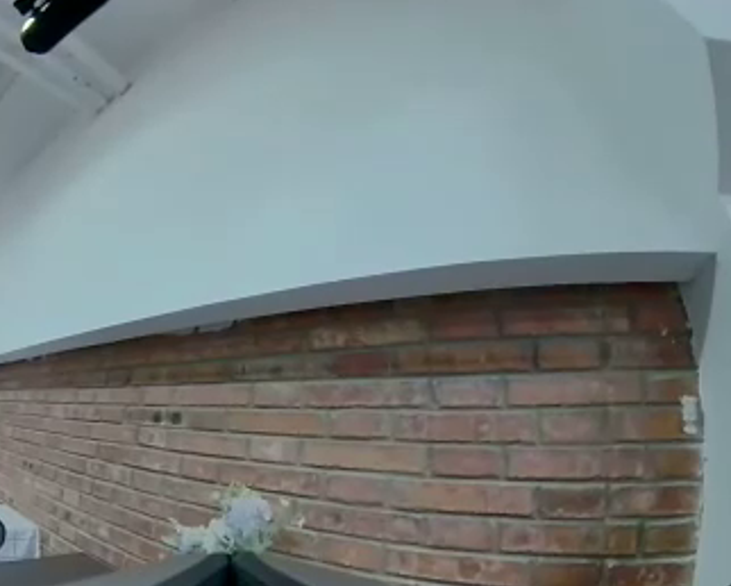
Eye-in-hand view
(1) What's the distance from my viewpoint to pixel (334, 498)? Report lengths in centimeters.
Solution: 55.2
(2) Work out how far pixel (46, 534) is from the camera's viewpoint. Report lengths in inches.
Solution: 24.2
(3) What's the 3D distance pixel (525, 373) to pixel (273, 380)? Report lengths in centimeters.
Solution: 46.6
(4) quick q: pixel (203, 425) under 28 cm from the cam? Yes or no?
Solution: no
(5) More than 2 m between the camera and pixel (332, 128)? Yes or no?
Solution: no
